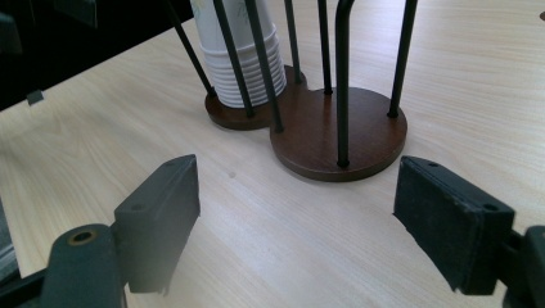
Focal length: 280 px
Determine whether the cups at (248, 63) is positioned farther from the camera than pixel (361, 186).
Answer:
yes
what depth is pixel (253, 217) at
Measure in inches. No need to be exact. Number only.
Answer:
7
Can you tell if pixel (268, 42) is closer to the camera than pixel (217, 254)?
Answer:
no
Could you estimate how far pixel (205, 91) is from the camera in inches? No need to be exact. Number only.
Answer:
13
Is pixel (487, 69) less than 4 in away from where the picture was taken?
Answer:
no
i need the depth for pixel (217, 244)
Measure in inches. No need to be exact. Number only.
Answer:
7
